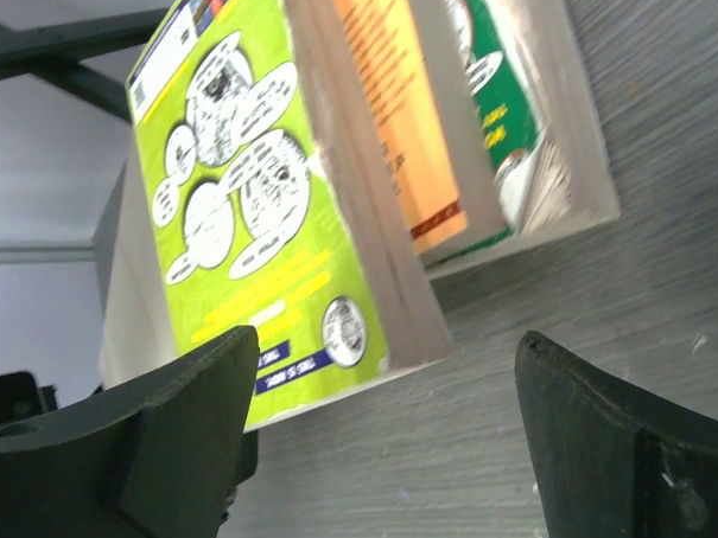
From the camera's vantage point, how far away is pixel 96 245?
0.850 m

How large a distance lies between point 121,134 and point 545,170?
0.616 m

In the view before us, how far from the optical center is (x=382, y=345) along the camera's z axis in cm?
15.1

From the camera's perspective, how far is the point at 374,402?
0.275m

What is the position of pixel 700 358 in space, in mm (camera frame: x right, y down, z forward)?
(102, 27, 145)

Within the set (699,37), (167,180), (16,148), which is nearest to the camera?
(699,37)

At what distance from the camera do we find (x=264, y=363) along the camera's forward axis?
0.192m

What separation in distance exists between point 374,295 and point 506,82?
82 millimetres

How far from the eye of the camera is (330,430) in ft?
1.021

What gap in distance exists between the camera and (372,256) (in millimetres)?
159

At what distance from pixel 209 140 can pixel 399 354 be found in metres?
0.128

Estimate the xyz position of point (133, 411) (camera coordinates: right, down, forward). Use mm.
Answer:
(-37, 24, 86)

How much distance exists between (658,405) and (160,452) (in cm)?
8.7

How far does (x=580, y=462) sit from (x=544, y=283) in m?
0.101

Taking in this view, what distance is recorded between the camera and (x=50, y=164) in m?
0.666

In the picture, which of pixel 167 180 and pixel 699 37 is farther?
pixel 167 180

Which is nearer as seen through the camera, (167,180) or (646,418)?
(646,418)

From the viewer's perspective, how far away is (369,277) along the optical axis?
15.6cm

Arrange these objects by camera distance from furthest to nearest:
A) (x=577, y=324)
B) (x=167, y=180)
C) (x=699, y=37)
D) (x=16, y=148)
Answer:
1. (x=16, y=148)
2. (x=167, y=180)
3. (x=577, y=324)
4. (x=699, y=37)

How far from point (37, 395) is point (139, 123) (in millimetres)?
167

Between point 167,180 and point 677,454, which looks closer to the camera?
point 677,454

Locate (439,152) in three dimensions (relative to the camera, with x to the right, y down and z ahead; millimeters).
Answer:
(27, -38, 166)

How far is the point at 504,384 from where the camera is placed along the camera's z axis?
20.4 centimetres
